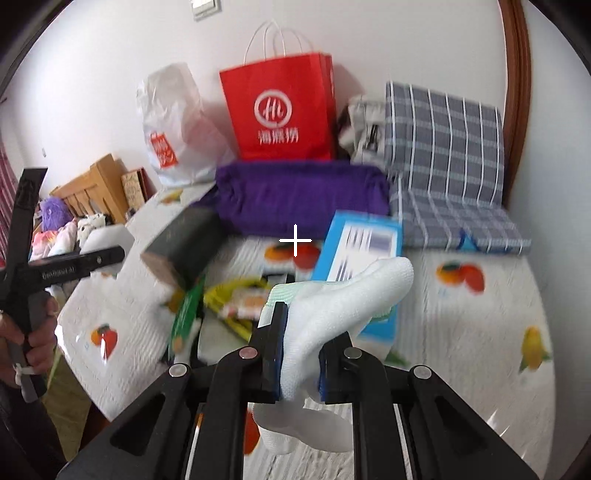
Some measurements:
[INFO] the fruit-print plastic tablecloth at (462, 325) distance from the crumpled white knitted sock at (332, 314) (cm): 22.7
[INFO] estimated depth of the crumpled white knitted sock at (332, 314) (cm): 9.0
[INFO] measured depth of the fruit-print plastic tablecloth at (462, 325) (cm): 21.1
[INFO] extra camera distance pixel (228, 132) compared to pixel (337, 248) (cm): 32.7
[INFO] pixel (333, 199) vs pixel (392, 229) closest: pixel (392, 229)
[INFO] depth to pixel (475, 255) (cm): 27.8
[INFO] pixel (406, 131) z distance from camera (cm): 32.8
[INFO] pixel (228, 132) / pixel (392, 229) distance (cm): 55.0
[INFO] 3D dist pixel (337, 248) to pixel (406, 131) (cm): 26.9
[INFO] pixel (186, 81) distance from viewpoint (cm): 35.5
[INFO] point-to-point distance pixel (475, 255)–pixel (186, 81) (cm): 66.2
